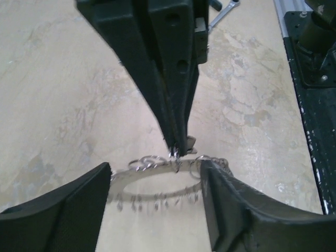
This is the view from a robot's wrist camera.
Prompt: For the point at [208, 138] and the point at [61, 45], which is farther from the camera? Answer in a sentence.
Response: Given the point at [208, 138] and the point at [61, 45], the farther one from the lens is the point at [61, 45].

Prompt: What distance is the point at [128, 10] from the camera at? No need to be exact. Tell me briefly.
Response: The depth of the point at [128, 10] is 4 inches.

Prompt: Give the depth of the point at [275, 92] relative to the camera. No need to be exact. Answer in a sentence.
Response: In camera coordinates, the point at [275, 92] has a depth of 16 inches.

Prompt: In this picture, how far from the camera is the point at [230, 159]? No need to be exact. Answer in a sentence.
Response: The camera is separated from the point at [230, 159] by 14 inches.

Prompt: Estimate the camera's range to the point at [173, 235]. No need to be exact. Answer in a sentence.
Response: Looking through the camera, the point at [173, 235] is about 12 inches away.

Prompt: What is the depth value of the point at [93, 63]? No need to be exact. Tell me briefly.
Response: The depth at the point at [93, 63] is 18 inches.

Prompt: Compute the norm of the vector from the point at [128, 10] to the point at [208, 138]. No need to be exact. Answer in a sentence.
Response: The 3D distance between the point at [128, 10] and the point at [208, 138] comes to 11 inches.

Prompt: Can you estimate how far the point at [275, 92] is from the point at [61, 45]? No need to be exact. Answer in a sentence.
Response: The distance separating the point at [61, 45] and the point at [275, 92] is roughly 17 inches.

